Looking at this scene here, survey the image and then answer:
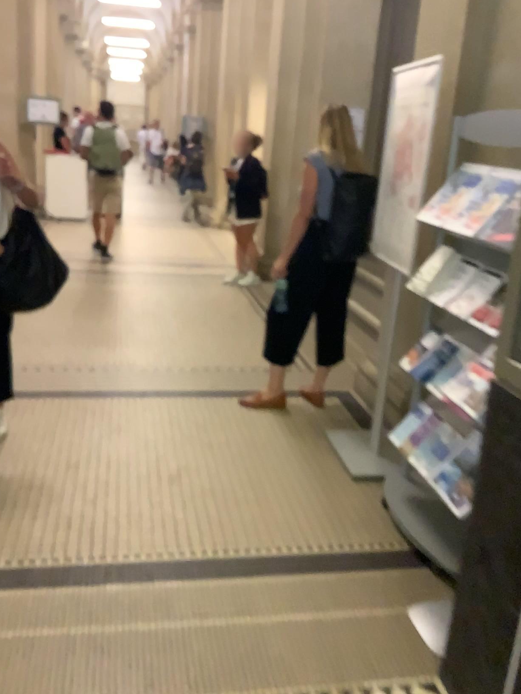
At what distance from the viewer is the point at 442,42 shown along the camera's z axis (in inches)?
132

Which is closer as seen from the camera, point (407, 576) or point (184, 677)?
point (184, 677)

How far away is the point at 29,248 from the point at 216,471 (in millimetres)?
1276

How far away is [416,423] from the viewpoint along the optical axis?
280 centimetres

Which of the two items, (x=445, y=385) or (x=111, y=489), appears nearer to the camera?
(x=445, y=385)

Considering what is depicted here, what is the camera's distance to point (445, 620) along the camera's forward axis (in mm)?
2213

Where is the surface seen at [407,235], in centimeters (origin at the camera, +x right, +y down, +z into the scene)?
(62, -47, 289)

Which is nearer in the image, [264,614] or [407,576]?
[264,614]

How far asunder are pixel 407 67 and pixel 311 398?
1.86 metres

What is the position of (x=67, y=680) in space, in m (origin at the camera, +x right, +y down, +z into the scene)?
(-0.53, 0.91, 1.90)

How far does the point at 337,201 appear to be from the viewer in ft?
11.7

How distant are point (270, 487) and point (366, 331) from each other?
1928 millimetres

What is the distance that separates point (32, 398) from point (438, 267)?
7.57 feet

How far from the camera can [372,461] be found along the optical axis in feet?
10.6

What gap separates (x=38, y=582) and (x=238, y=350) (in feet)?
9.05

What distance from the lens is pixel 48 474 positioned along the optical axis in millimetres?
2958

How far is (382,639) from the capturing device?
2.15m

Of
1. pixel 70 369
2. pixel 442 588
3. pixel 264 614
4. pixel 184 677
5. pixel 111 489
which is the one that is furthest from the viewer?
pixel 70 369

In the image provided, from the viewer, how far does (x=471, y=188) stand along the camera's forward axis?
2.51m

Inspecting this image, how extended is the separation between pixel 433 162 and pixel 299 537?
162cm

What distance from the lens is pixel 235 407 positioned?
12.7 feet

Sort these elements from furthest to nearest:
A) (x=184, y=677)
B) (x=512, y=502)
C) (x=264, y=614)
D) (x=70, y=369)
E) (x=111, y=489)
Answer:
(x=70, y=369)
(x=111, y=489)
(x=264, y=614)
(x=184, y=677)
(x=512, y=502)

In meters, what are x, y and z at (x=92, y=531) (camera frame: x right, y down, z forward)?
(-0.62, 0.68, 2.58)
